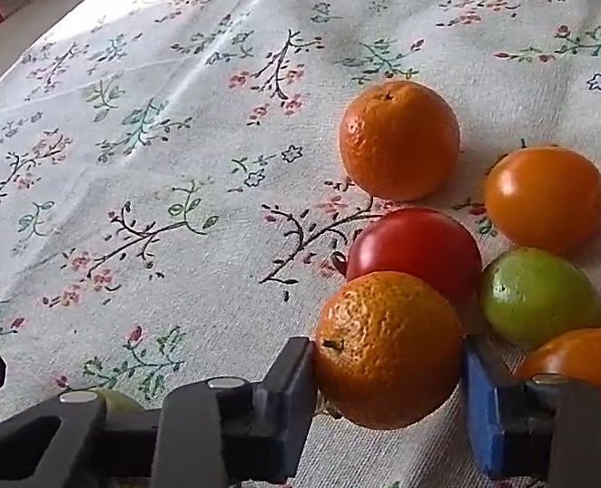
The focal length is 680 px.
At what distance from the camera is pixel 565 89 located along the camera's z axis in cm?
23.7

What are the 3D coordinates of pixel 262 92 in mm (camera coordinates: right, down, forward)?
(-18, -71, 312)

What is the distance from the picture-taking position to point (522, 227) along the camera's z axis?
0.19m

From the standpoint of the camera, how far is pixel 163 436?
3.27 inches

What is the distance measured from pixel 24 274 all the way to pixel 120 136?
0.09 metres

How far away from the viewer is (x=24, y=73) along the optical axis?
0.45 m

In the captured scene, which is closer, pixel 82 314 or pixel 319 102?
pixel 82 314

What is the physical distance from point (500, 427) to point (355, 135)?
0.14m

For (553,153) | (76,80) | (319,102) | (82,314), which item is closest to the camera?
(553,153)

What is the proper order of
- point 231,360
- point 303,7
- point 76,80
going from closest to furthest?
point 231,360, point 303,7, point 76,80

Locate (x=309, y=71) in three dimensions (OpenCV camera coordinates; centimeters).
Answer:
(0.3, -7.8, 30.0)

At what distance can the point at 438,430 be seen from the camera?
172 millimetres

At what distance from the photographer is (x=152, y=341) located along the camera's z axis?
23.4 centimetres

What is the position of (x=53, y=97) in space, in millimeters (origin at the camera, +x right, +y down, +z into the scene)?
(-157, -89, 398)

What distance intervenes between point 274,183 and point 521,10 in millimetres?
138

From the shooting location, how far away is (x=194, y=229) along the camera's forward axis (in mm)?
266

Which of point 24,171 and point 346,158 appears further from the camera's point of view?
point 24,171

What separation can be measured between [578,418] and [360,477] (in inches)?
4.02

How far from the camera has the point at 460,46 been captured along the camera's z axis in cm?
27.6

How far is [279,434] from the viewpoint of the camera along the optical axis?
3.78 inches

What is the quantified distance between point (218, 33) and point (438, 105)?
19.6cm

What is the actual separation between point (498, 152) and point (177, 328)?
13.0 cm

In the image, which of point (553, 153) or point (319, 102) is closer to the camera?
point (553, 153)
